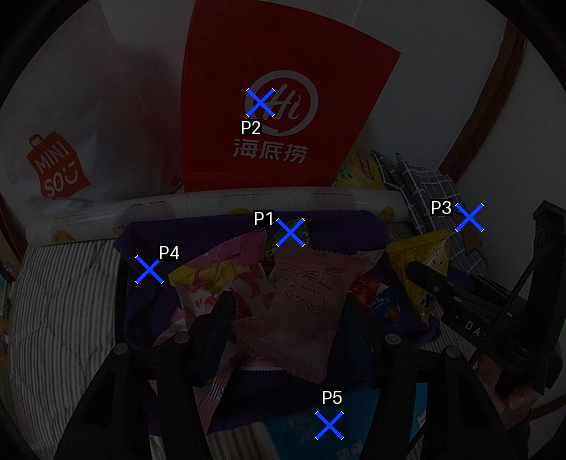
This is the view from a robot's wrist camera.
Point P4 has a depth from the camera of 0.192m.
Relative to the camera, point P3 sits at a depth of 0.413m.
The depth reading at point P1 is 0.234m.
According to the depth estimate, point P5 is 0.108m from the camera.
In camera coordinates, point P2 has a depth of 0.203m.
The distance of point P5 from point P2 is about 0.300m.
